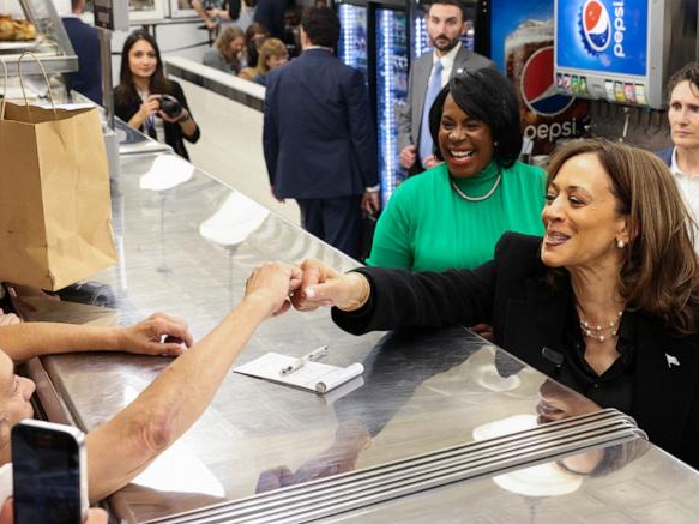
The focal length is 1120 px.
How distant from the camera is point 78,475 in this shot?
42.1 inches

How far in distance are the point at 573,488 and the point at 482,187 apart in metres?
1.67

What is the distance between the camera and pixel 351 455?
1.60 meters

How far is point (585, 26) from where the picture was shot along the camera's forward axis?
5064 mm

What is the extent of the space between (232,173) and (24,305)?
660 centimetres

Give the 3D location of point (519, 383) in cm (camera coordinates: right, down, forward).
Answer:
(28, 20, 185)

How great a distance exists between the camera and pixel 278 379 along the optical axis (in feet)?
6.15

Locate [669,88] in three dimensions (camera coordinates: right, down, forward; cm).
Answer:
(108, -59, 374)

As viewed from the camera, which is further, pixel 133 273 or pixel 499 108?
pixel 499 108

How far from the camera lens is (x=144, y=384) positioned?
1.89 meters

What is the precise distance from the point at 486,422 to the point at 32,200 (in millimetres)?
978

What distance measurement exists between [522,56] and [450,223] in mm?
3034

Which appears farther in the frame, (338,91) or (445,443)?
(338,91)

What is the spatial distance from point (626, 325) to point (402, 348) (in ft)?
1.54

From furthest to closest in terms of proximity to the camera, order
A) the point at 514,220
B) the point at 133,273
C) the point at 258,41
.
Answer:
1. the point at 258,41
2. the point at 514,220
3. the point at 133,273

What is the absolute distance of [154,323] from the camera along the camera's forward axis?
2014 millimetres

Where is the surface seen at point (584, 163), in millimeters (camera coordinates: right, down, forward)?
(474, -198, 2239)

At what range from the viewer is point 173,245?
108 inches

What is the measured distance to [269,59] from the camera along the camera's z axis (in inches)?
330

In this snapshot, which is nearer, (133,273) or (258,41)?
(133,273)

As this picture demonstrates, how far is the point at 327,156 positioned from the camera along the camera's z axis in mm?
6269

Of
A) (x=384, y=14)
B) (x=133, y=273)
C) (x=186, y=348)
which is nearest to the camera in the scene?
(x=186, y=348)

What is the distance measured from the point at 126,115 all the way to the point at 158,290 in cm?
413
